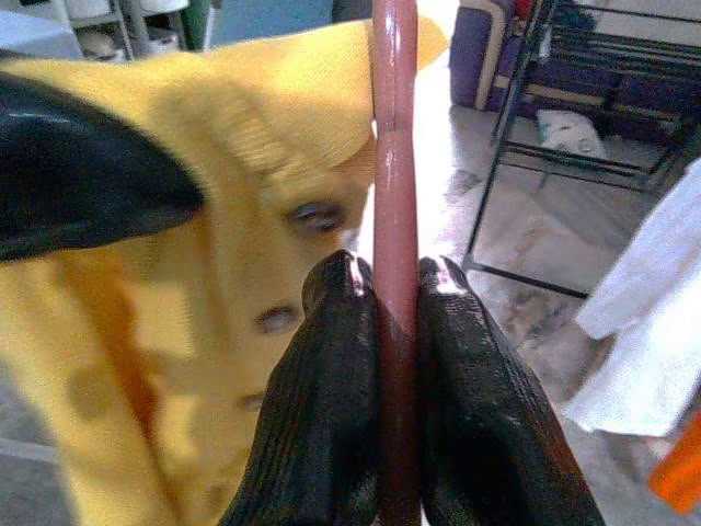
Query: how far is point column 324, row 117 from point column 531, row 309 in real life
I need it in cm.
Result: A string stretched from point column 531, row 309 to point column 324, row 117 would measure 106.0 cm.
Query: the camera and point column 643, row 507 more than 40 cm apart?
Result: Yes
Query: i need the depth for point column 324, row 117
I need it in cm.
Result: From where the picture was taken, point column 324, row 117 is about 9.9 cm away.
